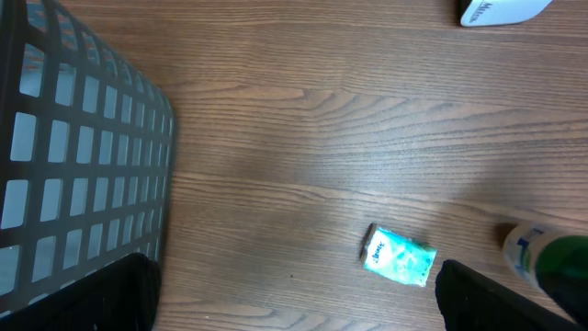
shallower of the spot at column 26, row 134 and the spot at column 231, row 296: The spot at column 26, row 134
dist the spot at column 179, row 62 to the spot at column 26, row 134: 26.9 cm
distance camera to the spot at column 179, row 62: 40.2 cm
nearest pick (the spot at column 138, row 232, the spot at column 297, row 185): The spot at column 138, row 232
